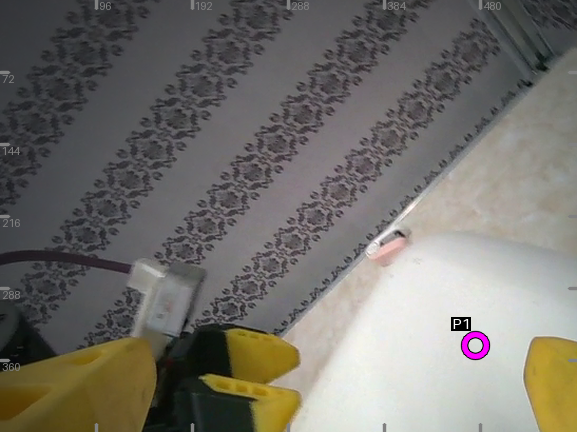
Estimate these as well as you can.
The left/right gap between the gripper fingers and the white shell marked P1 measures 59 millimeters to the right.
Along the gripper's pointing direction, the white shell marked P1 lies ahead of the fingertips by 65 millimeters.
